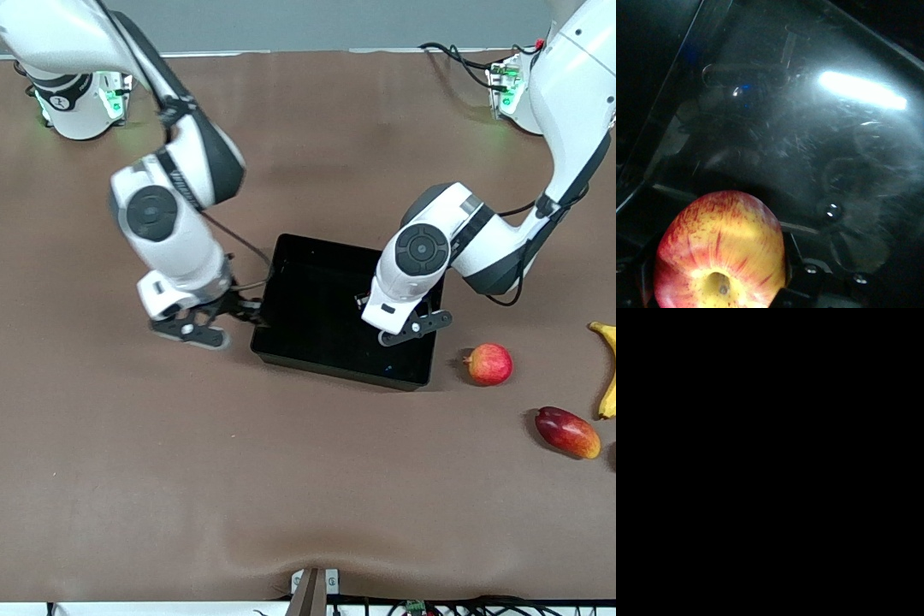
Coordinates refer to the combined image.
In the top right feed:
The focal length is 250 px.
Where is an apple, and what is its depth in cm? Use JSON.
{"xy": [721, 248], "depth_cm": 11.6}
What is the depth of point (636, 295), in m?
0.087
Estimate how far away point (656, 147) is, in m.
0.175
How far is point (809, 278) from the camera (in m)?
0.105
